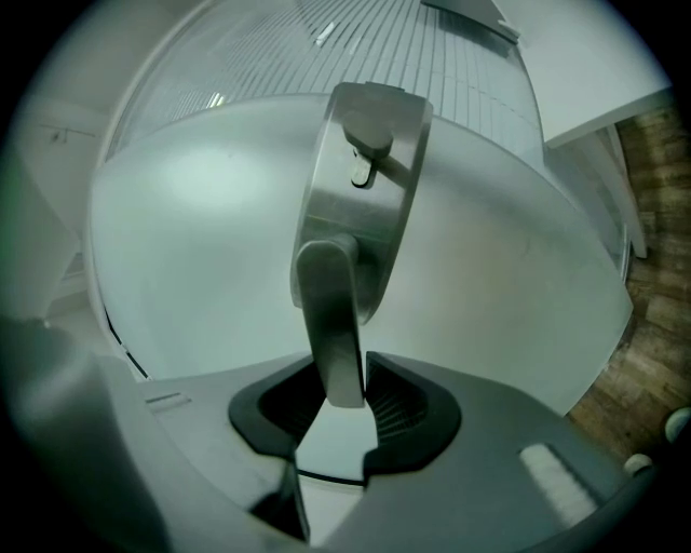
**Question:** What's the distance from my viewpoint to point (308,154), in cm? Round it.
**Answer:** 19 centimeters

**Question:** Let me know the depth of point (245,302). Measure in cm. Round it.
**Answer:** 23 centimeters

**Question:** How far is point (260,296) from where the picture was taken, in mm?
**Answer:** 225 millimeters

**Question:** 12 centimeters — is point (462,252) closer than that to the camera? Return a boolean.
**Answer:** false

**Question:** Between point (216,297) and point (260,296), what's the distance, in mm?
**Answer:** 96 millimeters

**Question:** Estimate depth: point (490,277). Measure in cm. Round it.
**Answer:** 19 centimeters

